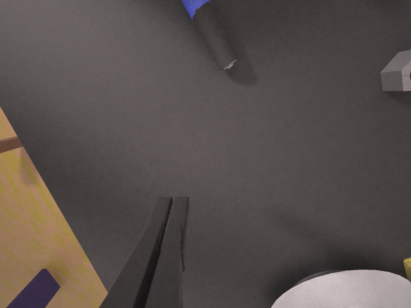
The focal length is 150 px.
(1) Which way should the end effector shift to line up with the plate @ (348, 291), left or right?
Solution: right
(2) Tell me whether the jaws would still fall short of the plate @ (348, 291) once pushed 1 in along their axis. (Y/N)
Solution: Y
